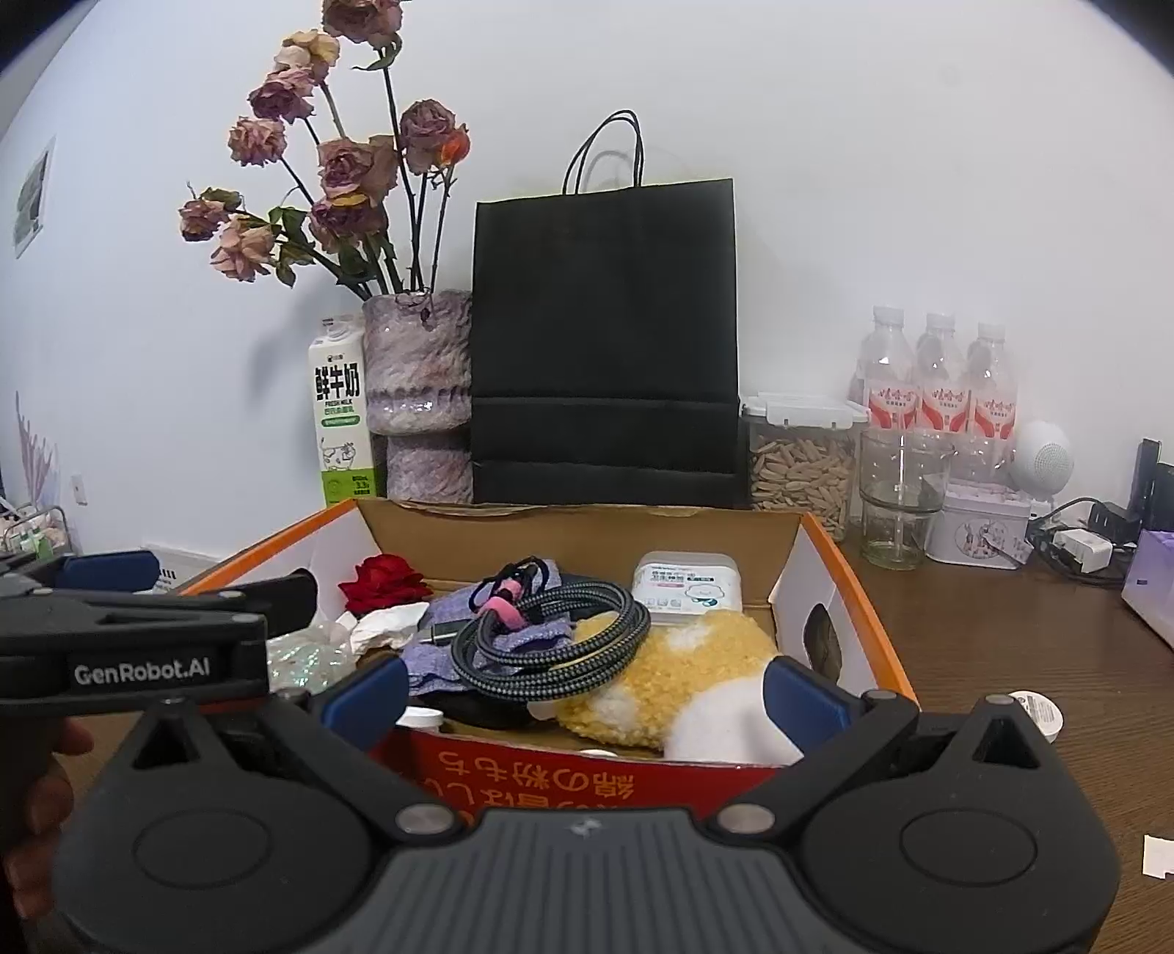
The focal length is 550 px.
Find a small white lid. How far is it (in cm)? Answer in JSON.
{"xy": [780, 409], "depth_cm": 43.5}
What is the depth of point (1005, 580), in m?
0.37
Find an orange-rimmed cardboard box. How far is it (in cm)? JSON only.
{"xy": [800, 591], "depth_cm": 29.8}
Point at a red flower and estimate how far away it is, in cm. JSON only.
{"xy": [389, 581], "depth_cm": 33.6}
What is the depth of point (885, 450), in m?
0.43
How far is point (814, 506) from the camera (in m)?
0.46
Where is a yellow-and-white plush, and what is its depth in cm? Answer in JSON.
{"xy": [687, 660], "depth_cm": 21.3}
